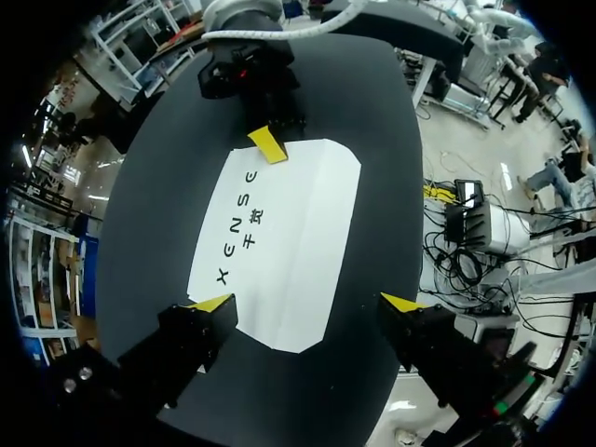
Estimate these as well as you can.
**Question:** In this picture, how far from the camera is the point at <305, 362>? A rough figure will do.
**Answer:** 21 centimetres.

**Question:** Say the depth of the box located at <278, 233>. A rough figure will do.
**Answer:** 17 centimetres.

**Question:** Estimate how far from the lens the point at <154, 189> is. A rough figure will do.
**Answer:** 30 centimetres.

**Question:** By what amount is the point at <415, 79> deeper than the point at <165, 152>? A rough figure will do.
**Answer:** 74 centimetres.

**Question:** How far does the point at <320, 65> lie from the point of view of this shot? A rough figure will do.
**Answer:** 32 centimetres.

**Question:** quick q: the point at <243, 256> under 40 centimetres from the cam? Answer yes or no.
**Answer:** Yes.

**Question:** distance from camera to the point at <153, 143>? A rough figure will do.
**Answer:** 33 centimetres.

